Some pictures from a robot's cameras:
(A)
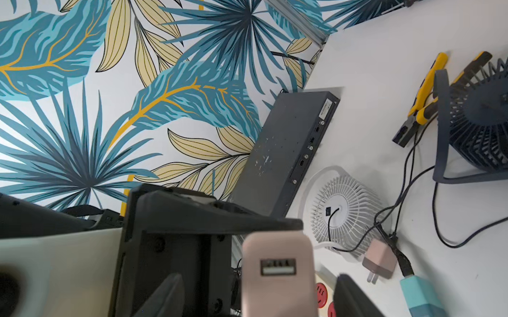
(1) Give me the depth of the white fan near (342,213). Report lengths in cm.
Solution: Maybe 41.9 cm.
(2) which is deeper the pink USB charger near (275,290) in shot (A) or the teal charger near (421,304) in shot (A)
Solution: The teal charger is the more distant one.
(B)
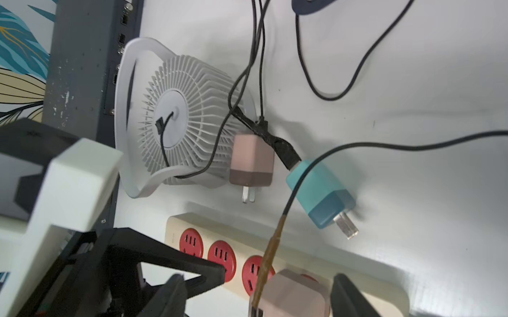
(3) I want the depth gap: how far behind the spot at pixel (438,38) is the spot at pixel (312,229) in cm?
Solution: Depth difference is 5.1 cm.
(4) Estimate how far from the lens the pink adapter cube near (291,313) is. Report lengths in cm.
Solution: Roughly 15.3 cm from the viewpoint.
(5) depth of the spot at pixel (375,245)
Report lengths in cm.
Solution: Close to 19.3 cm.
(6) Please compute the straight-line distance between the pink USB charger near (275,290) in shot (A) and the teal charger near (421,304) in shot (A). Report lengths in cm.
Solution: 31.6 cm or so.
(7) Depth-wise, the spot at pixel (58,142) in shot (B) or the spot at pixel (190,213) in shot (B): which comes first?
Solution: That's the spot at pixel (58,142) in shot (B).
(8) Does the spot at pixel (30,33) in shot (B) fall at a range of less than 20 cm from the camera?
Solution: no
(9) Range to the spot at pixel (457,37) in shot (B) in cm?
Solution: Its depth is about 16.6 cm.
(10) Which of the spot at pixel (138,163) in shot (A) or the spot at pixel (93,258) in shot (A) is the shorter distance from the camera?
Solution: The spot at pixel (93,258) in shot (A) is nearer.
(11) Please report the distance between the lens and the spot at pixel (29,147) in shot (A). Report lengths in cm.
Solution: Maybe 65.2 cm.
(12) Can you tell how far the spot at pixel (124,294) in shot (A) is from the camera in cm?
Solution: Somewhere near 12.6 cm.
